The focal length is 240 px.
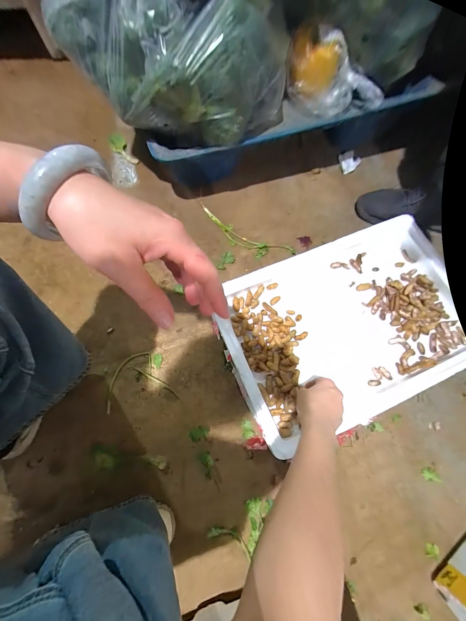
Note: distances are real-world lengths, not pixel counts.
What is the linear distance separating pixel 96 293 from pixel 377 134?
91.6 cm

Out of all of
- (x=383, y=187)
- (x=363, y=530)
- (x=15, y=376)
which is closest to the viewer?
(x=15, y=376)

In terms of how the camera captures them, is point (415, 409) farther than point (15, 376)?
Yes

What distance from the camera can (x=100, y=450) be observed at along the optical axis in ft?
1.54

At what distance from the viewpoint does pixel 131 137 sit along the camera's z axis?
78.1 cm

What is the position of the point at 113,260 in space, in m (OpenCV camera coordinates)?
(-0.078, -0.033, 0.159)

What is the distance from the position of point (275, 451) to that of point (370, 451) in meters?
0.21

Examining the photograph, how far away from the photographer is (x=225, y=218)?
0.66 metres

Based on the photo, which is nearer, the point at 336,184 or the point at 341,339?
the point at 341,339

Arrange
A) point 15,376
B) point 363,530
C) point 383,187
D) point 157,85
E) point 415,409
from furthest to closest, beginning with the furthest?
point 383,187, point 415,409, point 363,530, point 157,85, point 15,376

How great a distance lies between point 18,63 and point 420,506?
60.87 inches

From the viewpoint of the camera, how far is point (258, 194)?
2.170ft

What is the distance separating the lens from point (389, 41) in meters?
0.49

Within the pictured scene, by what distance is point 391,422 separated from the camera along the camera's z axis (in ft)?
1.66

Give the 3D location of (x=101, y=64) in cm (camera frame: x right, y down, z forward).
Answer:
(-23.6, -44.3, 43.4)

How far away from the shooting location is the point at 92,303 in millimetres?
563

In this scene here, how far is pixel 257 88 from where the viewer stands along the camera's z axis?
0.46 meters

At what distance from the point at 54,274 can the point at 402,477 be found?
860mm

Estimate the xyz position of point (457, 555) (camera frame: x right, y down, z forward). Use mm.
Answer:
(397, 433, 427)

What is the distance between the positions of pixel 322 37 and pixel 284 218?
357mm

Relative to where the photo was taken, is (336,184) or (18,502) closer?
(18,502)

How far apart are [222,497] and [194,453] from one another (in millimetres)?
91

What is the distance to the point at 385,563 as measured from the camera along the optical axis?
43.6 centimetres
